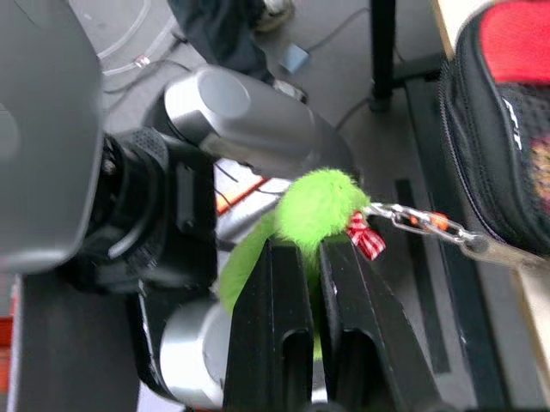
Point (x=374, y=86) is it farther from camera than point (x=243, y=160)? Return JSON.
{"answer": true}

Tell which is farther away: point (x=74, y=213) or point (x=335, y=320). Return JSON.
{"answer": "point (x=74, y=213)"}

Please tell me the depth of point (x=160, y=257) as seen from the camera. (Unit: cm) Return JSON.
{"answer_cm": 18.5}

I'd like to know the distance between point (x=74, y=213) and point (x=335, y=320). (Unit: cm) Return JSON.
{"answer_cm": 11.5}

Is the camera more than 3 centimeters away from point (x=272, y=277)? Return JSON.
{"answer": true}

